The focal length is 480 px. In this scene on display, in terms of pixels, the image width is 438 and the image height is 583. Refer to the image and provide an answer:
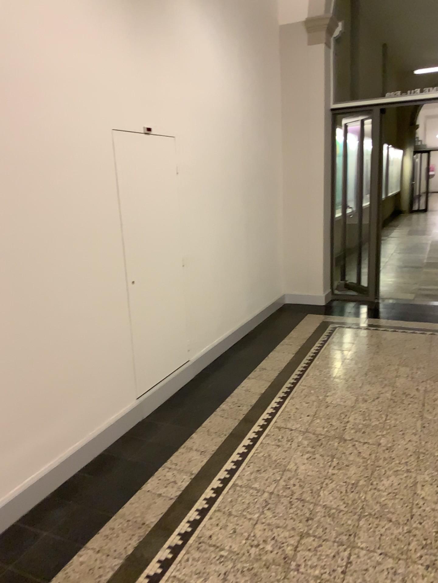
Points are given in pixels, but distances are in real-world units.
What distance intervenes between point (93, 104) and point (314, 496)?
7.29ft

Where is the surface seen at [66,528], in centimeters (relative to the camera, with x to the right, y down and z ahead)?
(-65, 104, 207)

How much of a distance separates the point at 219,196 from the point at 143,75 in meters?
1.29

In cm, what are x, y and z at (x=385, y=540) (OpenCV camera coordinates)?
(67, 102, 194)

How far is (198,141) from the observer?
143 inches

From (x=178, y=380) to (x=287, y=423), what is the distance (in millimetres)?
899

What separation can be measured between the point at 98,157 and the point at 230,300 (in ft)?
6.75

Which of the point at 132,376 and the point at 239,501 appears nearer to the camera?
the point at 239,501

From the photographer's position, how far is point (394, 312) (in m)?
4.99

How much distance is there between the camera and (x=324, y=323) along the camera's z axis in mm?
4809

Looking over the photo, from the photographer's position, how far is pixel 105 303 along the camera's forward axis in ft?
8.89

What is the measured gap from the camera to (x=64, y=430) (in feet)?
8.03

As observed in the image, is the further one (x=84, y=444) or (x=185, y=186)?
(x=185, y=186)

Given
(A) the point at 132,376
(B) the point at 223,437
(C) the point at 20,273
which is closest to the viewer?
(C) the point at 20,273

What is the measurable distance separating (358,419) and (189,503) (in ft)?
3.97

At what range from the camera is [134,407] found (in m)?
3.01

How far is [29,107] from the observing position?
2.13 m

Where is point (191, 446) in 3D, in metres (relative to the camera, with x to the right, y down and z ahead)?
(-0.15, 0.90, 2.68)

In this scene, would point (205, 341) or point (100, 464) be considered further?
point (205, 341)

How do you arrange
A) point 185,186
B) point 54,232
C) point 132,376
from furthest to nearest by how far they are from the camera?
1. point 185,186
2. point 132,376
3. point 54,232

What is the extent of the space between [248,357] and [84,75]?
244cm

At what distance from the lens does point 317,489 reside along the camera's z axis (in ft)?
7.45

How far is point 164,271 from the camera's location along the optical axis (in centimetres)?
327
